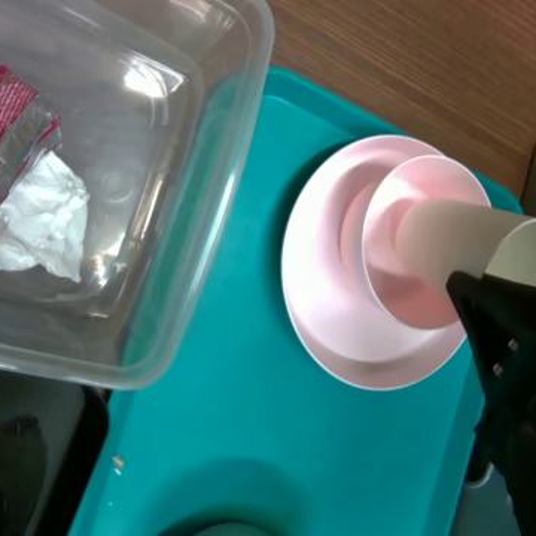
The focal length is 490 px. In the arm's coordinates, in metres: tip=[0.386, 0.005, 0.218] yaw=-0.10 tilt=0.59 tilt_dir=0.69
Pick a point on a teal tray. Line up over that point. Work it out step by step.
Teal tray: at (258, 444)
Going straight down, the gripper lands at: (151, 330)
Gap right in the image ≈ 0.093 m
Gap up in the image ≈ -0.103 m
Image right, in the arm's axes = (cos(yaw), sin(yaw)) = (cos(-0.10), sin(-0.10)) = (0.995, -0.100)
Image up, in the arm's axes = (-sin(yaw), cos(yaw)) = (0.100, 0.995)
Move = gap right * image right + gap up * image up = 0.093 * (0.995, -0.100) + (-0.103) * (0.100, 0.995) = (0.082, -0.112) m
Goal = tip + move = (0.386, 0.005) + (0.082, -0.112) = (0.468, -0.107) m
Length of the move = sqrt(0.082^2 + (-0.112)^2) = 0.139 m
Lined up before moving (within 0.02 m)? 0.139 >= 0.02, so no
